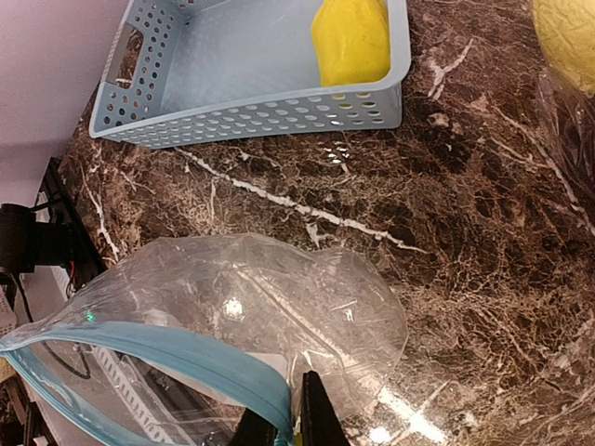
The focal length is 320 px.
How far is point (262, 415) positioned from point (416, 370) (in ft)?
0.580

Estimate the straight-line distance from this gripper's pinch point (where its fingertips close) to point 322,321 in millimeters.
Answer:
128

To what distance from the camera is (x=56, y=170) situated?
469 mm

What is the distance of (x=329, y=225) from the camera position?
24.1cm

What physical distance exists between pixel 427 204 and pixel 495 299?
0.274ft

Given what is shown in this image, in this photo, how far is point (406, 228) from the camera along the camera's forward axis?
0.216 m

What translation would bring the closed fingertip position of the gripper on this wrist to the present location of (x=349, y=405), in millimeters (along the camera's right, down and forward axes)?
(45, 84, 115)

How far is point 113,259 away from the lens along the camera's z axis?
357 millimetres

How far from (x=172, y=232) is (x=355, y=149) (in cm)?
19.8

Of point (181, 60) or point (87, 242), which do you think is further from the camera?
point (87, 242)

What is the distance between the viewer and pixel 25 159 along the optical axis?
1.473 ft

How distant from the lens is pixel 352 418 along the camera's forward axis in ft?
0.709

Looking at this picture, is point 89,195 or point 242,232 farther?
point 89,195

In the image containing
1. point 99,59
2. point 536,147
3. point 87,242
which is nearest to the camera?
point 536,147

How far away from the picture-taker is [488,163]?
7.59 inches

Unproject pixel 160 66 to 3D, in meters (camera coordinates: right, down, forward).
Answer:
(-0.153, -0.188, 0.328)

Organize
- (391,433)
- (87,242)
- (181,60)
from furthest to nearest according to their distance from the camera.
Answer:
(87,242), (181,60), (391,433)

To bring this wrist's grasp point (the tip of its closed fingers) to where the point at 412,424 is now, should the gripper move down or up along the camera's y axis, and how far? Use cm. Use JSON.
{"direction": "down", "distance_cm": 10.0}

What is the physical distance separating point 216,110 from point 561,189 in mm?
246

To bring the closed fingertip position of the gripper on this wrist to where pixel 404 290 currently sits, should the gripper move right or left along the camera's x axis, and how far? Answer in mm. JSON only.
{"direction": "right", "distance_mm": 82}

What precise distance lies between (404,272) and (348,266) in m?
0.042

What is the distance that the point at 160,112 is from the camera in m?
0.340

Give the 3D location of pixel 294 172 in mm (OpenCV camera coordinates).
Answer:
(4, -42, 258)

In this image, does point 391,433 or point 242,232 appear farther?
point 242,232

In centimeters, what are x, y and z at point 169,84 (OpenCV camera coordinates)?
(-14.2, -16.6, 33.8)

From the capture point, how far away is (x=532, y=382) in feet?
0.530

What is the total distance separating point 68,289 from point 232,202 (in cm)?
34.0
